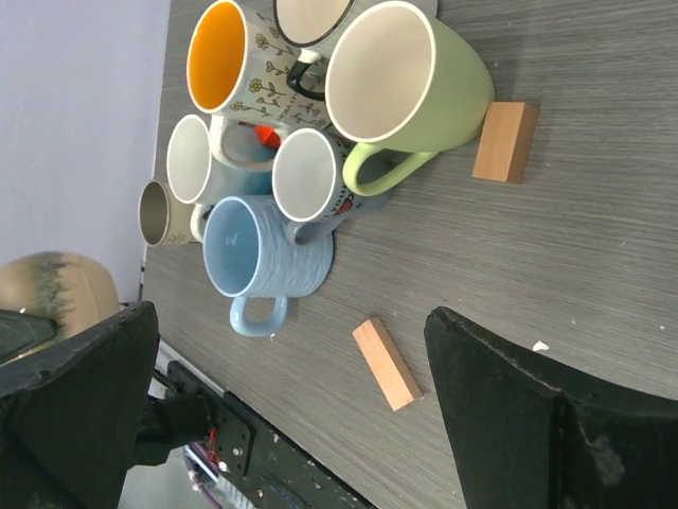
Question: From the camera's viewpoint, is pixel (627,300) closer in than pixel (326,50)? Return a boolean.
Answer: True

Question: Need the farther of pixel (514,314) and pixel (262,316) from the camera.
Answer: My answer is pixel (262,316).

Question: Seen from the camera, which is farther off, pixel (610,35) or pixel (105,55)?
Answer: Pixel (105,55), by depth.

